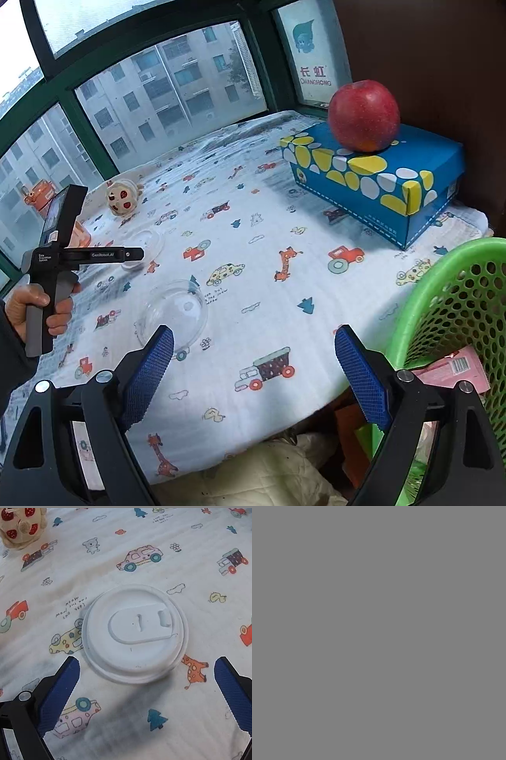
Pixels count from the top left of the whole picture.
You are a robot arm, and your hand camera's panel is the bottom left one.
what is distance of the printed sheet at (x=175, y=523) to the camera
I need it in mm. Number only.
206
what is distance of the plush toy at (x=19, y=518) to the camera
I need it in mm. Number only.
158
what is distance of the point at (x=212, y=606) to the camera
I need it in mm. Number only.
162
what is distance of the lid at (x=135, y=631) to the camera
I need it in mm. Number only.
142
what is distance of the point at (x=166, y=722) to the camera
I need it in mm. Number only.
132
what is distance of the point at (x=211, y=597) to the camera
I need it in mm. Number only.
165
